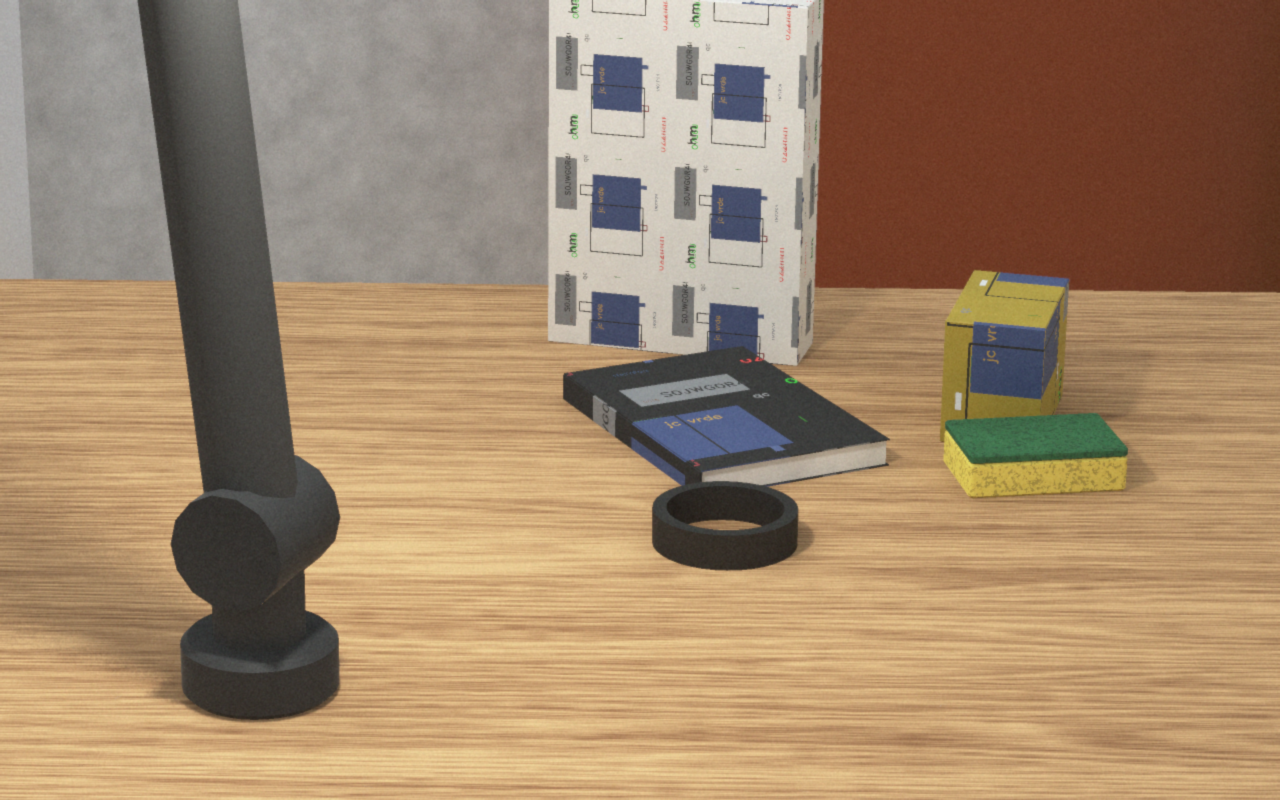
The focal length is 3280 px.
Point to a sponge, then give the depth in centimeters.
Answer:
[1035,455], 218.3 centimeters

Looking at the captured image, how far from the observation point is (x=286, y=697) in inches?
72.85

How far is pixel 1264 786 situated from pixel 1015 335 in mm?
530

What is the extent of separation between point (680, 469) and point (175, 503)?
33.7cm

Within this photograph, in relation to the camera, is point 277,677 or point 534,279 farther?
point 534,279

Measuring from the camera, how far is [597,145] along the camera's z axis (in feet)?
7.932

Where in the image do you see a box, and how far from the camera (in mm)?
(1005,347), 2253 mm

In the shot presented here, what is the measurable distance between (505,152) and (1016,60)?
3.129 feet

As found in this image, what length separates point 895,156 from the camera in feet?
14.366

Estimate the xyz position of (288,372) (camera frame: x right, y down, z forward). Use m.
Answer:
(-0.258, -0.020, 2.408)

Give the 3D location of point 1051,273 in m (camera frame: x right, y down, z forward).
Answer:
(0.557, -0.171, 4.435)

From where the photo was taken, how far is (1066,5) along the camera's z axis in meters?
4.309

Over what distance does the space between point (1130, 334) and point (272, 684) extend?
0.912 m

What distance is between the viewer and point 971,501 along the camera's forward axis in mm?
2183

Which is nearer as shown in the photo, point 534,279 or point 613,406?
point 613,406

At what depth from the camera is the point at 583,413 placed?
2.332 meters

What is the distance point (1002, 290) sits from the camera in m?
2.322

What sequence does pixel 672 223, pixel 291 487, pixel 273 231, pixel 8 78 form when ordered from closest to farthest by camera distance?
pixel 291 487 < pixel 672 223 < pixel 8 78 < pixel 273 231

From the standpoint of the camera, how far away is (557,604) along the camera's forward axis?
201.3 cm
